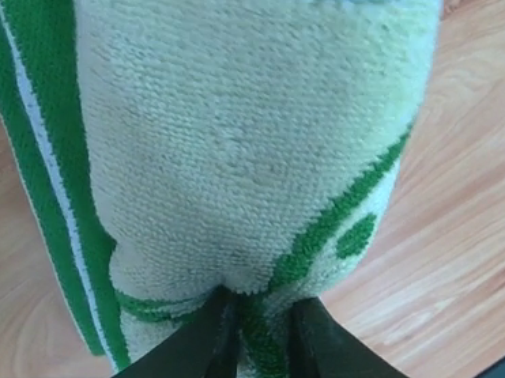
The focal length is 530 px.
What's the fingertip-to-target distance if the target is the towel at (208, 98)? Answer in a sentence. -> The towel at (208, 98) is located 71 mm from the end effector's fingertips.
